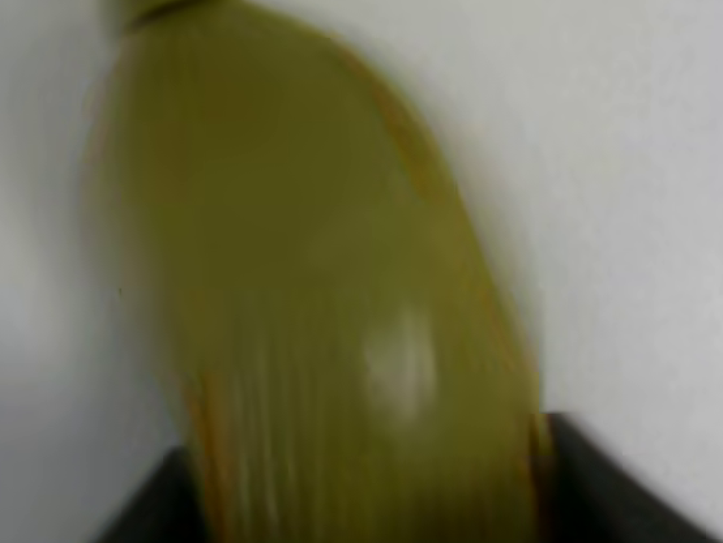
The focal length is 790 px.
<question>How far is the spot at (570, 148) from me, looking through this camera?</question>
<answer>11.6 centimetres.</answer>
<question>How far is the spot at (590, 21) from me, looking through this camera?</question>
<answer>11.5 centimetres.</answer>
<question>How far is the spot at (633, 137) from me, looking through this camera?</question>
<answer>11.6 centimetres.</answer>
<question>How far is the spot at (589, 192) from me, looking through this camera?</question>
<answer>11.6 centimetres.</answer>
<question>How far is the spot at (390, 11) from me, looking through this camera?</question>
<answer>11.3 centimetres.</answer>
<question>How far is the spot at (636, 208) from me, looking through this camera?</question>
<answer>11.7 centimetres.</answer>
